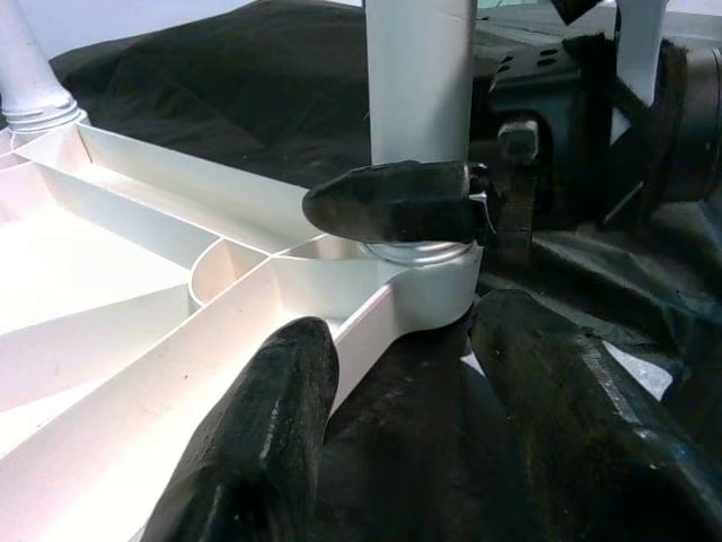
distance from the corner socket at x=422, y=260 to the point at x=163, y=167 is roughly 0.208 m
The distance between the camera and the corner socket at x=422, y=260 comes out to 0.173 m.
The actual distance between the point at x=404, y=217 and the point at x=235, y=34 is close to 0.431 m.
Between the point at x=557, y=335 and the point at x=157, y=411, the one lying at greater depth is the point at x=157, y=411.
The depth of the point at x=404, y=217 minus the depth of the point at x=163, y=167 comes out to -0.146 m.
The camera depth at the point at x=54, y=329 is 0.169 m.
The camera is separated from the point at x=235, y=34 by 0.481 m.
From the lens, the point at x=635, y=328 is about 0.204 m away.
